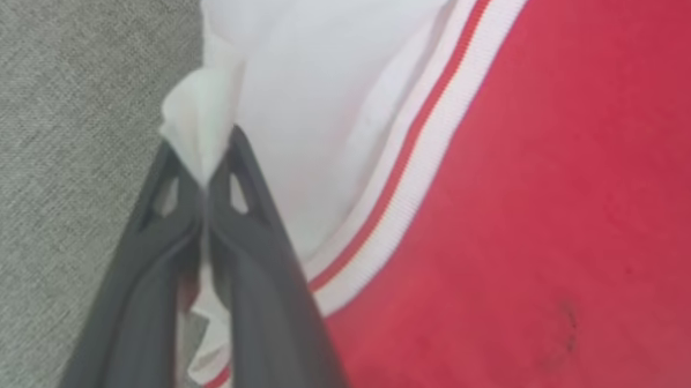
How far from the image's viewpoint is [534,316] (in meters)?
0.184

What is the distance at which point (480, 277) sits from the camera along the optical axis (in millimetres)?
178

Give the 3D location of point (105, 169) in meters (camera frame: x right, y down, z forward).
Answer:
(-0.068, -0.006, 0.154)

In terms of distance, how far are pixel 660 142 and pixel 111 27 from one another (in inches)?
6.43

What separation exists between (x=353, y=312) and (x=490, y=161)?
59 mm

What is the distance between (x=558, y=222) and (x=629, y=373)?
52mm

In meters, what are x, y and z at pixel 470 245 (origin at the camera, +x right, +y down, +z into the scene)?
(0.035, 0.014, 0.176)

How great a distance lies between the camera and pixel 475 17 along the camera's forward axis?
0.165 meters

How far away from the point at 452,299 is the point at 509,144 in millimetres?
47

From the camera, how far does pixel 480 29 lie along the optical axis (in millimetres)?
165

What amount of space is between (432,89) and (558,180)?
0.150ft

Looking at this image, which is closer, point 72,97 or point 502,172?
point 72,97

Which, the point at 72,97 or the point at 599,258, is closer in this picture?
the point at 72,97

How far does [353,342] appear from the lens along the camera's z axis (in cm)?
17.3

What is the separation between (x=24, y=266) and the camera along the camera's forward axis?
15.4 centimetres

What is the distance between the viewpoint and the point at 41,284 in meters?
0.156

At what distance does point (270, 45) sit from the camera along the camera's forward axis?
0.149 meters

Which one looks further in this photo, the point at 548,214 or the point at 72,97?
the point at 548,214

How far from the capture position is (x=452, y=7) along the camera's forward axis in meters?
0.163

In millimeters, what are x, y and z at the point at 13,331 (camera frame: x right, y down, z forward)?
(-96, 41, 157)

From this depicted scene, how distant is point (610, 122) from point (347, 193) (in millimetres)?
80
